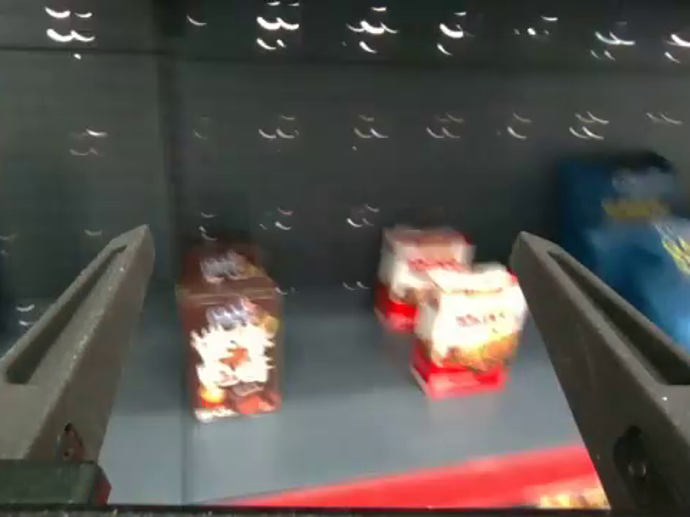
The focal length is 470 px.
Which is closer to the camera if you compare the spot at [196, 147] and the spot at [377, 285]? the spot at [196, 147]
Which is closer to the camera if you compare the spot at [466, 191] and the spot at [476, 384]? the spot at [476, 384]
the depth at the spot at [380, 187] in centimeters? around 60.3 cm
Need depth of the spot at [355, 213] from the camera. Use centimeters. around 60.9 cm
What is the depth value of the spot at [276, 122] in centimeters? around 53.5 cm
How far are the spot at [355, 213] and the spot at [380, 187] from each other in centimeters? around 4.5 cm
